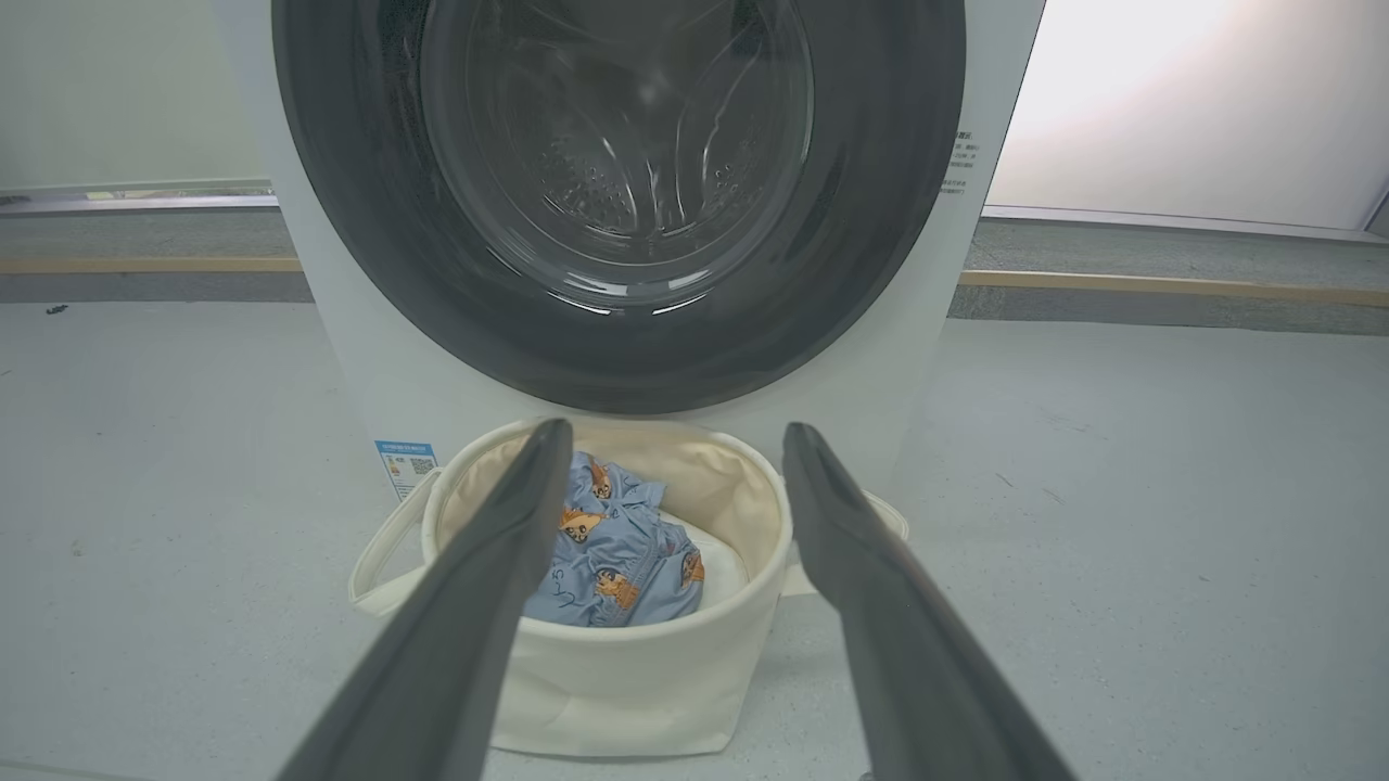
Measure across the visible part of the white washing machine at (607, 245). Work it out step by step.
Real size ≈ 60.7 cm
Edges: (295, 245), (968, 245)
Size in the image = 968 - 295 = 673 px
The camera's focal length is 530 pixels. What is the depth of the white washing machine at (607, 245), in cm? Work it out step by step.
Depth = focal length * real size / size in the image = 530 * 60.7 / 673 = 47.8 cm
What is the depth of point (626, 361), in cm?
49.7
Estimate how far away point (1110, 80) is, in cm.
129.4
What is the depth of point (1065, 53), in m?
1.263
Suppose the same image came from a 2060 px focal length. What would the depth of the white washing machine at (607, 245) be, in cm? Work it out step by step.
Depth = focal length * real size / size in the image = 2060 * 60.7 / 673 = 185.8 cm
